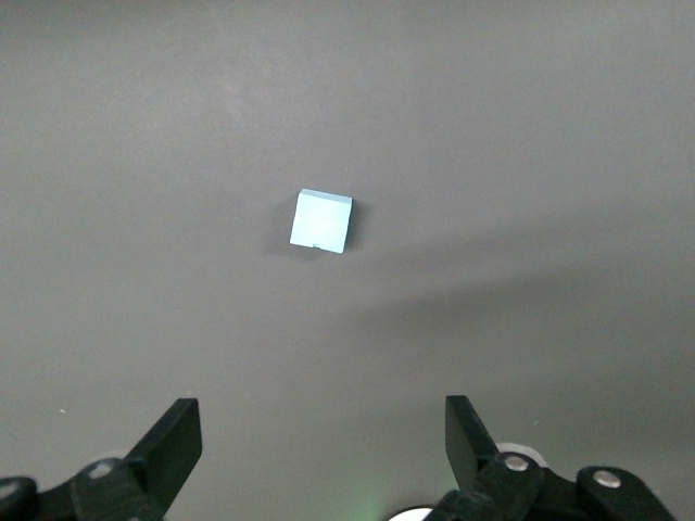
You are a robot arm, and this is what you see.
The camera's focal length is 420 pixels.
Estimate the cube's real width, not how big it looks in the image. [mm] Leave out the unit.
61
